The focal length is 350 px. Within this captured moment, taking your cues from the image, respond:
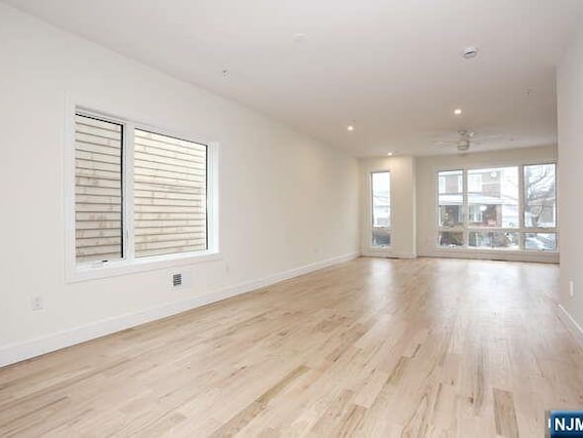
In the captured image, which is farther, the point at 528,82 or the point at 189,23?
the point at 528,82

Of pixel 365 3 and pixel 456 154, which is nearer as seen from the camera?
pixel 365 3

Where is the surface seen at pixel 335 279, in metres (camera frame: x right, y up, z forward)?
(0.78, -1.08, 6.26)

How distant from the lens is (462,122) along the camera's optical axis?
20.0 feet

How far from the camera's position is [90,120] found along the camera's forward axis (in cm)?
337

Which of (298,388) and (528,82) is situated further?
(528,82)

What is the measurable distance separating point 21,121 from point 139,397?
2.29 metres

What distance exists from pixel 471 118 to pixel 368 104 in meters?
2.03

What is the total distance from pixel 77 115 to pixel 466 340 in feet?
13.5

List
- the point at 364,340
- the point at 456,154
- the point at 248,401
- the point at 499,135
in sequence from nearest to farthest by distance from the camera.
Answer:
the point at 248,401, the point at 364,340, the point at 499,135, the point at 456,154

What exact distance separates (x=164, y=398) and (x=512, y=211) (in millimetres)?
9307

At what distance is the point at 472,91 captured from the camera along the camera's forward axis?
462 centimetres

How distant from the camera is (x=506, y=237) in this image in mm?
8948

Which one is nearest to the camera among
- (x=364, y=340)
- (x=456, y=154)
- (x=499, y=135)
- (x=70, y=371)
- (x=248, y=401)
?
(x=248, y=401)

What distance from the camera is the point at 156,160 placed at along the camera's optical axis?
406 centimetres

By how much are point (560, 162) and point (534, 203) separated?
5810mm

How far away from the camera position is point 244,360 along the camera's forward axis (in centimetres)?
271

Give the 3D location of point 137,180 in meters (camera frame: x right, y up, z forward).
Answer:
(-1.71, 0.43, 3.83)

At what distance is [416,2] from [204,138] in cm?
286

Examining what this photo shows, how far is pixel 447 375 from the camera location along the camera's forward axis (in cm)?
244

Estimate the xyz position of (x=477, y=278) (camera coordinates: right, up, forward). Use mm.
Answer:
(3342, -1068, 6384)

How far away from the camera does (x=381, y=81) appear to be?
422cm

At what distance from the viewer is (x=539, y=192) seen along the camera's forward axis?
8.62m
